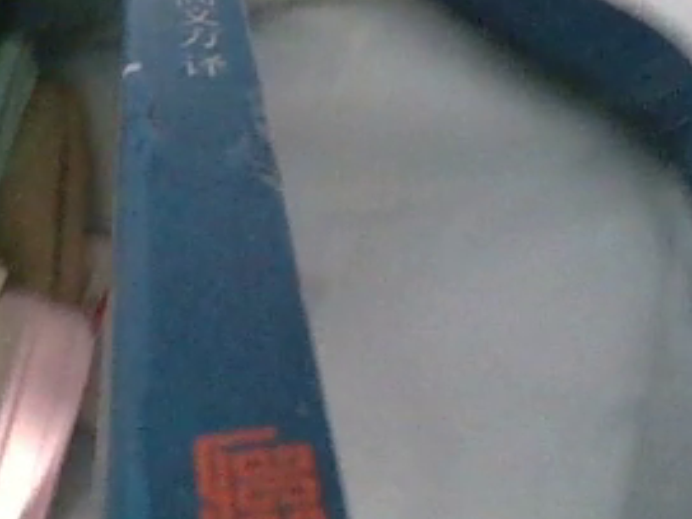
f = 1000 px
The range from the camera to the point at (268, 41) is 0.47 metres.
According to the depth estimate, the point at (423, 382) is 0.36 metres from the camera.
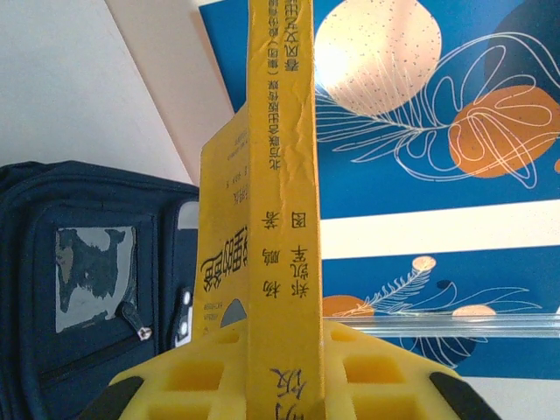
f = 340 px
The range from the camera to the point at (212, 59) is 0.51 metres.
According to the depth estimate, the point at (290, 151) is 0.07 metres from the camera.
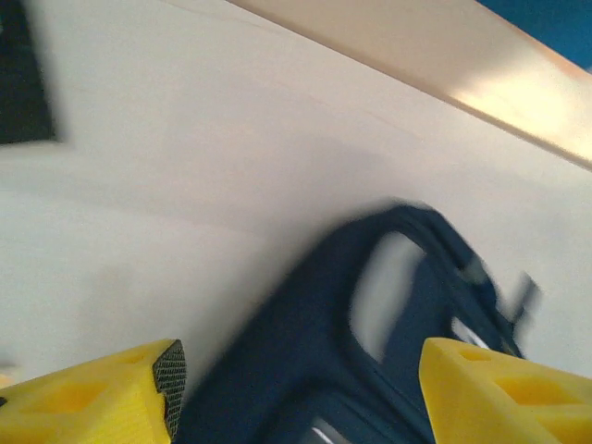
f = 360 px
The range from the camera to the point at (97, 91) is 0.30 metres.
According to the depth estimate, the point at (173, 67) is 0.33 metres from the camera.
